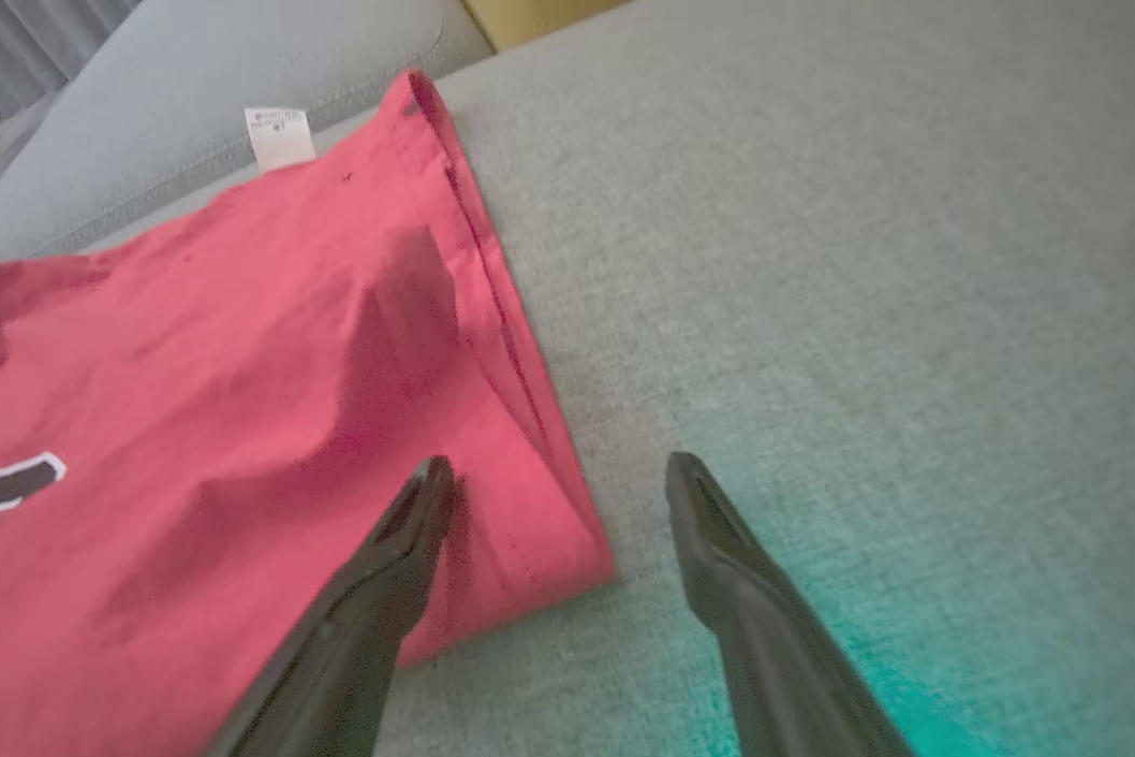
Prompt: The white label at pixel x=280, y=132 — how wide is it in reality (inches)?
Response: About 1 in

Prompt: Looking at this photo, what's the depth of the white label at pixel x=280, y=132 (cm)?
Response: About 23 cm

